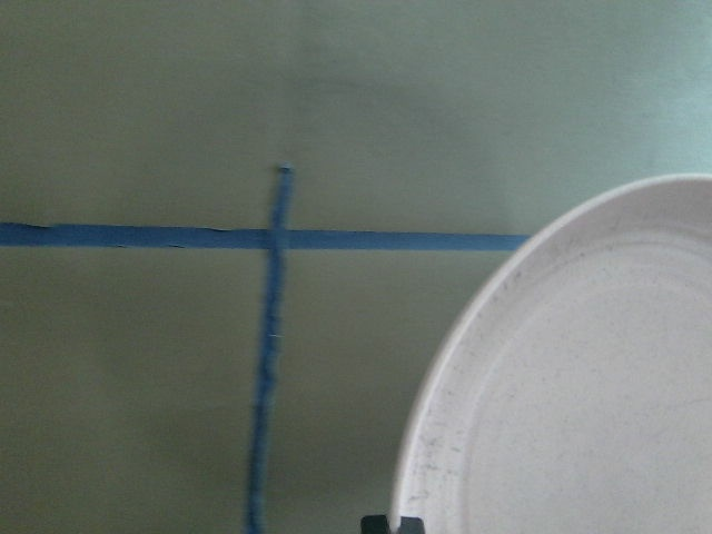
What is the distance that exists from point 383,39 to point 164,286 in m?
0.166

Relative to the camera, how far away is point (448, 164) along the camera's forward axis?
11.25 inches

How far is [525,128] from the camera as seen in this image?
302 mm

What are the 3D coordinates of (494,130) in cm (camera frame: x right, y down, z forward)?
(7.9, -7.9, 29.5)

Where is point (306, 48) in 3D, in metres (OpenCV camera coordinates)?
(-0.024, -0.109, 0.253)

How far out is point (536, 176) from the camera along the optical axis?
307 millimetres

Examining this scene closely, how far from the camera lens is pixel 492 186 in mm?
296

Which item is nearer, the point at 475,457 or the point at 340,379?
the point at 475,457

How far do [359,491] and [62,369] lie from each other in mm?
158

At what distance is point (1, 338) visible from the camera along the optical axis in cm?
21.3

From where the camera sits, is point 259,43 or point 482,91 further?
point 482,91

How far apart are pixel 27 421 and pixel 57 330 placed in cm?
4.0

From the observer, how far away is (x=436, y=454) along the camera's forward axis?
18.9 cm

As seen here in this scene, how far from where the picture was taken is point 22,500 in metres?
0.218

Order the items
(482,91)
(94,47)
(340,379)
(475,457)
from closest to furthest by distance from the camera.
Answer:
(475,457)
(94,47)
(340,379)
(482,91)

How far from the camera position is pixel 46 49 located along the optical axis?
0.702 ft

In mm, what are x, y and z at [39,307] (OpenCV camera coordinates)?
(-133, 16, 217)

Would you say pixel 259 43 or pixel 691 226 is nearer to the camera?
pixel 691 226

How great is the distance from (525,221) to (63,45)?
249 millimetres

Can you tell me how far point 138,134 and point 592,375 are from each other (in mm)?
218

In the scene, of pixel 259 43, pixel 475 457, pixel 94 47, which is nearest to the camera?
pixel 475 457

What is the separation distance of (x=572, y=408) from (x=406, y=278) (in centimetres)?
10.8

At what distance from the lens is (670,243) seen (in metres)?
0.216
